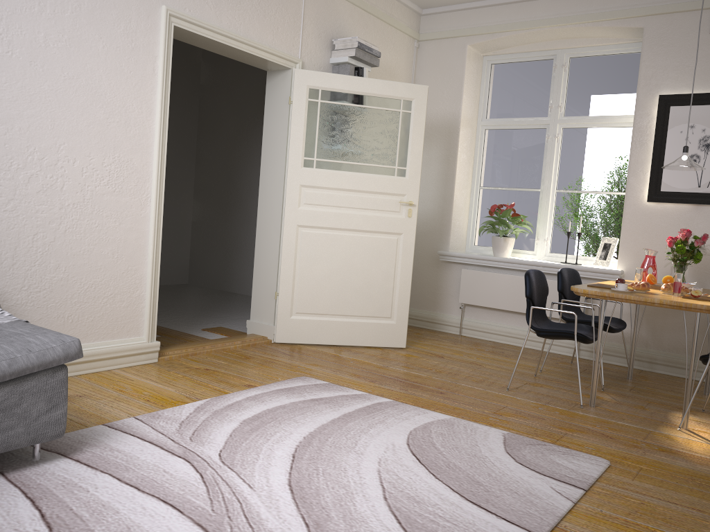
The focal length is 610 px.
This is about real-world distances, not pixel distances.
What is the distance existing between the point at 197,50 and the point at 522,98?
446 centimetres

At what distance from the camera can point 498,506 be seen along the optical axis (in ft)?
7.62

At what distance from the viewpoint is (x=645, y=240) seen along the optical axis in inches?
200

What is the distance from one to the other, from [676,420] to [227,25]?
389cm

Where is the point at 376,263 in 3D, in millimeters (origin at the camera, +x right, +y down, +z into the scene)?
(-22, -25, 5020)

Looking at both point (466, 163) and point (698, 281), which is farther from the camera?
point (466, 163)

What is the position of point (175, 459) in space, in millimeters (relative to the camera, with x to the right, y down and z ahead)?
(-834, 788, 2508)

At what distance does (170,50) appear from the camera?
12.8ft

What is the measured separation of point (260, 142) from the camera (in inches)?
297

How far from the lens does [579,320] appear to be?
456 cm

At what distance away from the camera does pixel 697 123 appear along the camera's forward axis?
4.82 meters

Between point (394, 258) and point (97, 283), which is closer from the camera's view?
point (97, 283)

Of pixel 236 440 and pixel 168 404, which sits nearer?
pixel 236 440

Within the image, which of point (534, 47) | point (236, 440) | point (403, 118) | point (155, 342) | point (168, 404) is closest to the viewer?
point (236, 440)

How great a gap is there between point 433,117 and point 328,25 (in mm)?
1531

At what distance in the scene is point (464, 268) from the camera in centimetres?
602

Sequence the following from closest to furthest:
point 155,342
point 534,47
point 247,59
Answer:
1. point 155,342
2. point 247,59
3. point 534,47

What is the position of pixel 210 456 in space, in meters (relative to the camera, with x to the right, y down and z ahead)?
(-0.71, 0.79, 2.57)

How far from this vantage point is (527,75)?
238 inches

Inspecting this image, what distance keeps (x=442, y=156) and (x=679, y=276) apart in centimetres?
294

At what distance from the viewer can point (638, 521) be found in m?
2.32

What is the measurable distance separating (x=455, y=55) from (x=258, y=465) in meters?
4.72

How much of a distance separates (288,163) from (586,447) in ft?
9.82
